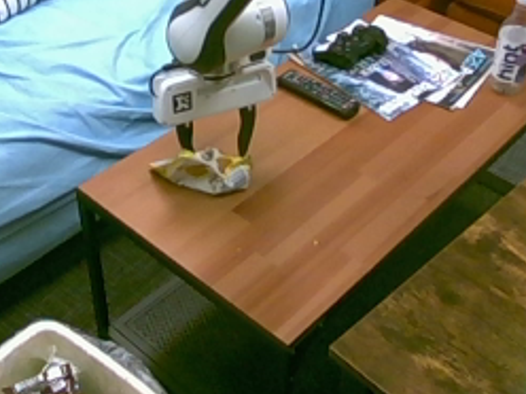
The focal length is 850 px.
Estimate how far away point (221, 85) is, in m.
1.292
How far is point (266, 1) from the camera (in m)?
1.149
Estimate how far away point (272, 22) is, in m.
1.149
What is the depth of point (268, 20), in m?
1.144
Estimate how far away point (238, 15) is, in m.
1.051
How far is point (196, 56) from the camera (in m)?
1.098
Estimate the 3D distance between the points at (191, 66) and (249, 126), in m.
0.266
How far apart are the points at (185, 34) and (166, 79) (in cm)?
17.1
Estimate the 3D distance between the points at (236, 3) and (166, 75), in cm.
25.8
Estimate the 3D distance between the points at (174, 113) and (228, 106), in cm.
8.9
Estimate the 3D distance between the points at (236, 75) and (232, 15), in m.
0.255
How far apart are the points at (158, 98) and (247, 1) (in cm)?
28.8
